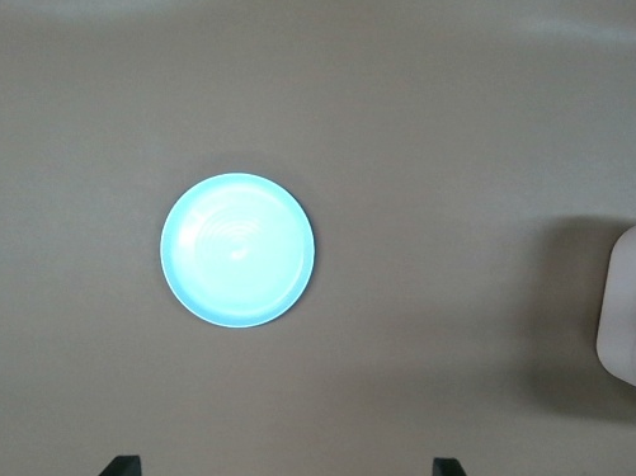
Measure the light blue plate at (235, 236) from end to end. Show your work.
Actual size ≈ 18.5 cm
Endpoints: (161, 250), (314, 250)
Size in pixels = 314 - 161 = 153 px
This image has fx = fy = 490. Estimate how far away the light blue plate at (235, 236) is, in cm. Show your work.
Distance from the camera = focal length * actual size / size in pixels = 490 * 18.5 / 153 = 59.2 cm
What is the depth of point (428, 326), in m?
0.621
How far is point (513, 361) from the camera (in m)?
0.626
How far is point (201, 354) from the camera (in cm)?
62.1
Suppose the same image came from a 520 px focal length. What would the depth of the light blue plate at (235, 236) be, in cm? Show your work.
Distance from the camera = focal length * actual size / size in pixels = 520 * 18.5 / 153 = 62.9 cm
